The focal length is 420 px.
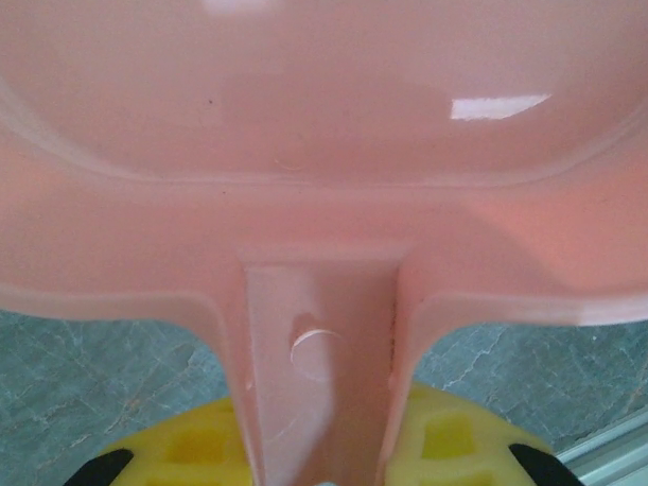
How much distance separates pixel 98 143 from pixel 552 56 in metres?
0.080

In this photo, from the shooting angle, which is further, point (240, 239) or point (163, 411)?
point (163, 411)

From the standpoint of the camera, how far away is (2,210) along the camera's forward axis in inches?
2.40

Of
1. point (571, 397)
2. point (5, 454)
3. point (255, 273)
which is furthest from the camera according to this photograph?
point (571, 397)

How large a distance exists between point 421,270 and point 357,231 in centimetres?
1.2

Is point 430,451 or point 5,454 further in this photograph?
point 5,454

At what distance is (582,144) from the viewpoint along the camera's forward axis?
0.236 feet

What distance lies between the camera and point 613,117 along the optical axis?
0.231 ft

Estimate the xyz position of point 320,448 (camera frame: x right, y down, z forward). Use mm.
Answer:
(-1, 35, 70)

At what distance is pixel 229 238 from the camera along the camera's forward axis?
60 millimetres

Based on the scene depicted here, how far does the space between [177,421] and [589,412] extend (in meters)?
0.379

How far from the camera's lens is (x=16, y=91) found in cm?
7.0

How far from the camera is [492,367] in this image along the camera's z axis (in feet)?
1.059

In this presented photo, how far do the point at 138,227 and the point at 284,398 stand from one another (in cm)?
3.5

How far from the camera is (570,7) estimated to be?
0.067 m

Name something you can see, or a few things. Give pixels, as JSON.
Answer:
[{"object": "pink dustpan", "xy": [320, 116]}]

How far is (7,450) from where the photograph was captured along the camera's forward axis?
0.270m

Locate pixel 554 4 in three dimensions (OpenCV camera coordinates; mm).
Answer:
(37, -38, 67)
